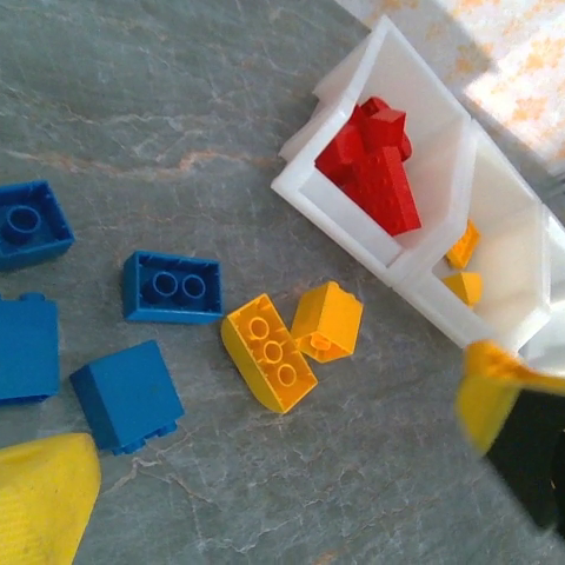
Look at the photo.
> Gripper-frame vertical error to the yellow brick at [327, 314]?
2.9 inches down
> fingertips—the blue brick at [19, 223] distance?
7.5 inches
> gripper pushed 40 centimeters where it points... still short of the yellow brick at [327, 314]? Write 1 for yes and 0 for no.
0
